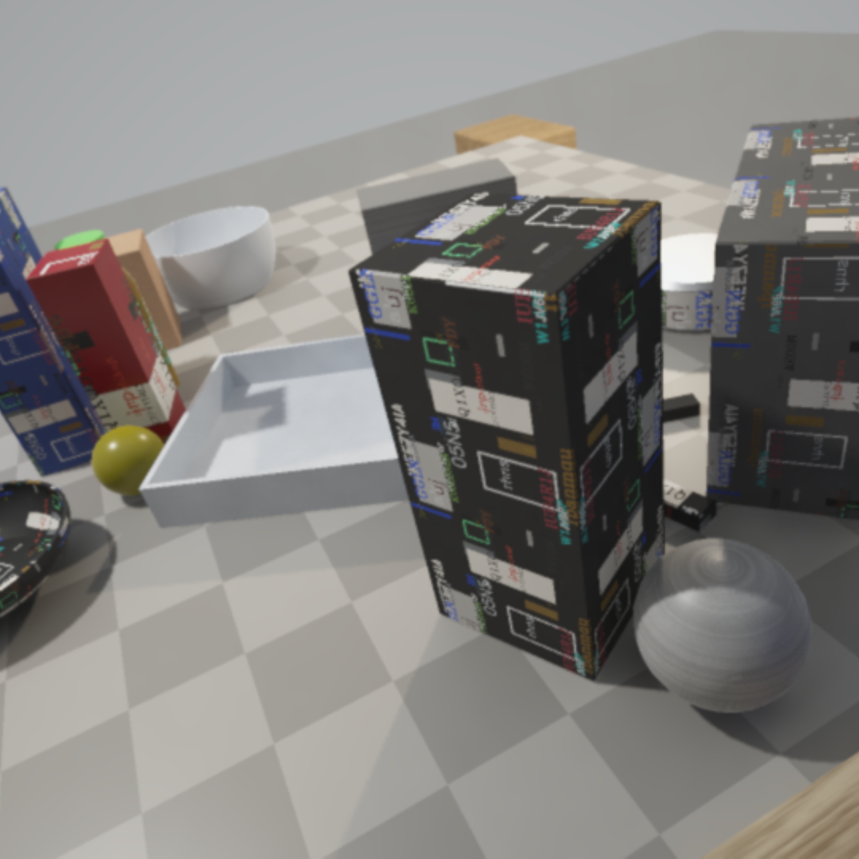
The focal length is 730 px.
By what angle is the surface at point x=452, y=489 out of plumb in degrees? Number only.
0
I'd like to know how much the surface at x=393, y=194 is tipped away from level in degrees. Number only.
1
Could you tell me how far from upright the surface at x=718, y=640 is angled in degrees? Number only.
40
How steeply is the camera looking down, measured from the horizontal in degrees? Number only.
34
